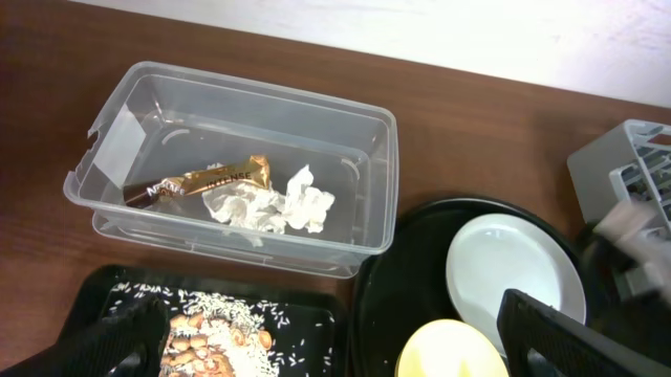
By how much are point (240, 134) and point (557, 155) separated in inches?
20.69

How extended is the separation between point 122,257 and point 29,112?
257 millimetres

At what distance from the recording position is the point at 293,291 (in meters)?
0.393

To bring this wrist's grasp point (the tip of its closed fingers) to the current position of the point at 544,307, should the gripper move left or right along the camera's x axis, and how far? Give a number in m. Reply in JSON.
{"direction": "right", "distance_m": 0.050}

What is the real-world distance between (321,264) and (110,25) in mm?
520

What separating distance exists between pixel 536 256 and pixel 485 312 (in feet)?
0.393

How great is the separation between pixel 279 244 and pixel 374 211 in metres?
0.122

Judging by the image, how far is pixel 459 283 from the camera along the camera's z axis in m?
0.437

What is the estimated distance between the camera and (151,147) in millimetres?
450

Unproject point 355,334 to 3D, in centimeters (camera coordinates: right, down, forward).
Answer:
(2.2, 16.3, 38.2)

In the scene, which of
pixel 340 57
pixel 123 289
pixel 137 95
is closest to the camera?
pixel 123 289

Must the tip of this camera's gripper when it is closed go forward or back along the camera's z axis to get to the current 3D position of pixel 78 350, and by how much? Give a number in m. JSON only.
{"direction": "back", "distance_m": 0.032}

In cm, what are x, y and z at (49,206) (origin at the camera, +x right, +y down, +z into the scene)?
(-34.2, 2.1, 40.2)

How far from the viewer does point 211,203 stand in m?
0.397

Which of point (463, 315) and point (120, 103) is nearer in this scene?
point (120, 103)

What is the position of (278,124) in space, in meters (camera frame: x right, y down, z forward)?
(-0.080, -0.090, 0.469)

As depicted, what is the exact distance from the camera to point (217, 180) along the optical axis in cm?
40.5

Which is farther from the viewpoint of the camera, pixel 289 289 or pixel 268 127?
pixel 268 127

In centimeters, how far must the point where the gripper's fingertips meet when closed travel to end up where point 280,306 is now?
31.8

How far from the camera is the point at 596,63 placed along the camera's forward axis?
0.610 m

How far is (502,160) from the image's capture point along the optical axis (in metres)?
0.554

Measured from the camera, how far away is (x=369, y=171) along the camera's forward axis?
18.76 inches

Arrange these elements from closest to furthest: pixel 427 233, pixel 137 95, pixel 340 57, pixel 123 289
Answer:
1. pixel 123 289
2. pixel 137 95
3. pixel 427 233
4. pixel 340 57

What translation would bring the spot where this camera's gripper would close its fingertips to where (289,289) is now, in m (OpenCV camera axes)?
(-0.052, 0.082, 0.297)

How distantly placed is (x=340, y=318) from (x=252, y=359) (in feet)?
0.340

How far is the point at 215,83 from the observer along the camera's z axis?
415mm

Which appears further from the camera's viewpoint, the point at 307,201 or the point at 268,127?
the point at 268,127
